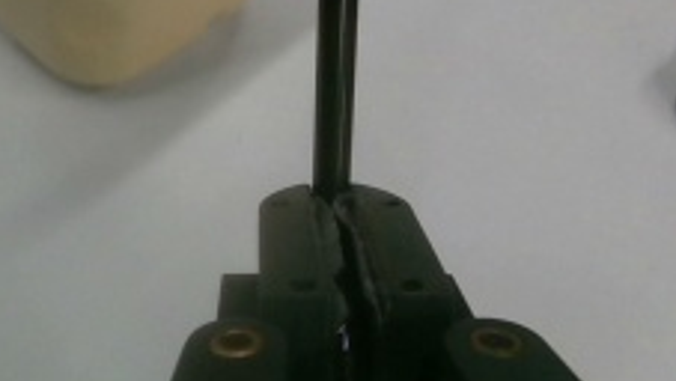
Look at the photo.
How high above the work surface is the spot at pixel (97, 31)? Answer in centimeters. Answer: It's 3 centimeters up.
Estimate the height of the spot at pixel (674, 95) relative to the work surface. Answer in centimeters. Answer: It's 0 centimeters up.
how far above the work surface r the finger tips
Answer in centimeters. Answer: I'd estimate 7 centimeters.
